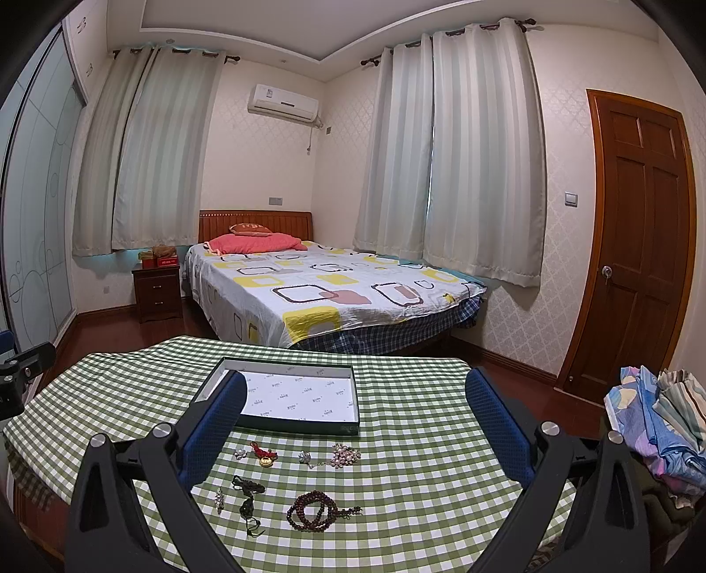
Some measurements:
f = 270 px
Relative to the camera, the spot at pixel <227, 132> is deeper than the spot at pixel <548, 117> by 1.08 m.
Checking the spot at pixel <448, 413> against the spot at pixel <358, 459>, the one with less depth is the spot at pixel <358, 459>.
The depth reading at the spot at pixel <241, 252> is 2.18 m.
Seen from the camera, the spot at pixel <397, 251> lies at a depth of 2.19 m.
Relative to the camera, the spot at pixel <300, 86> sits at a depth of 2.58 m.
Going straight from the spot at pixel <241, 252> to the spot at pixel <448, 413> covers 2.13 m.
